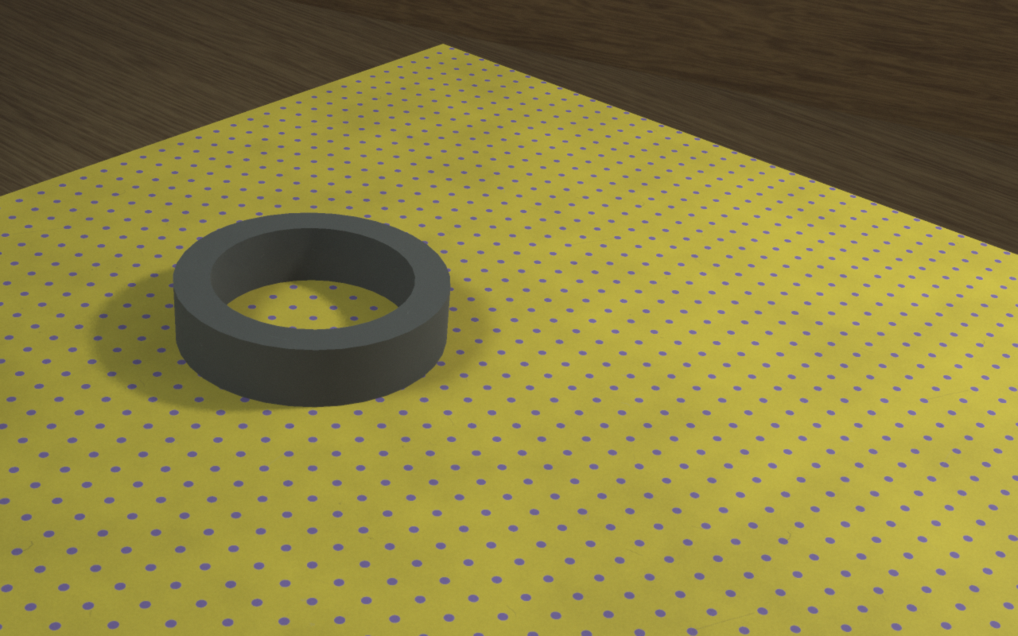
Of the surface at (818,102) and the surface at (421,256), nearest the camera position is the surface at (421,256).
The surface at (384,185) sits 64cm from the camera.
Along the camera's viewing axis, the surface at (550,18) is 305cm out.
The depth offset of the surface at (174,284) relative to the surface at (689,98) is -242cm.
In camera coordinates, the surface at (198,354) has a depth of 49cm.
